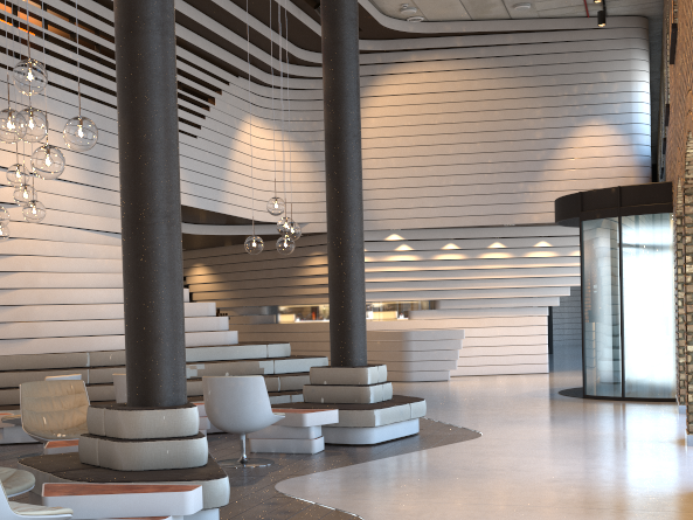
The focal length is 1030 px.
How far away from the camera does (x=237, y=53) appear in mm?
16515

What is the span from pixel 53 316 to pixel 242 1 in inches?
242

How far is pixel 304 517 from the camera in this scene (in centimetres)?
626

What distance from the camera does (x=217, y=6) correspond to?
14636 millimetres

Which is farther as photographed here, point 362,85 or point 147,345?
point 362,85

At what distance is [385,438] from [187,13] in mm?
7293

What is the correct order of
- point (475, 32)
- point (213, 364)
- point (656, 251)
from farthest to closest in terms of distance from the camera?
1. point (475, 32)
2. point (656, 251)
3. point (213, 364)

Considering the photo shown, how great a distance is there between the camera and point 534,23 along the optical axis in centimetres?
1822

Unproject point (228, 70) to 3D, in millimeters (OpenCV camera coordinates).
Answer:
(-1920, -3051, 16869)

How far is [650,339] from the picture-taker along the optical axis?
533 inches

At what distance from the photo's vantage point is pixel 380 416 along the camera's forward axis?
9.60 meters

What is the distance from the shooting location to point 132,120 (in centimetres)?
623

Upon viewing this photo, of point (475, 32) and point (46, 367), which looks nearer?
point (46, 367)

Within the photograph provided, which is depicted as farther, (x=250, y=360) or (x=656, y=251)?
(x=656, y=251)

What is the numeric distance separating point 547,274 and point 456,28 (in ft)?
15.7

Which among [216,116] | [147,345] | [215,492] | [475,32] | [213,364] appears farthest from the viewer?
[475,32]

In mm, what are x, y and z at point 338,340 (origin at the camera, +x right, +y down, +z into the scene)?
(-84, 815, 10406)

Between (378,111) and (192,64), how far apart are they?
408 centimetres

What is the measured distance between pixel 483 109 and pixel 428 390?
5264 mm

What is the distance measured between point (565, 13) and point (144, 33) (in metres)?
13.0

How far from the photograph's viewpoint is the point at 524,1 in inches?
679

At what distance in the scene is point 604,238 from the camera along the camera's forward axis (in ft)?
45.8

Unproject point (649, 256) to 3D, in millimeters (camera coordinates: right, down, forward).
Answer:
(3819, -23, 13582)
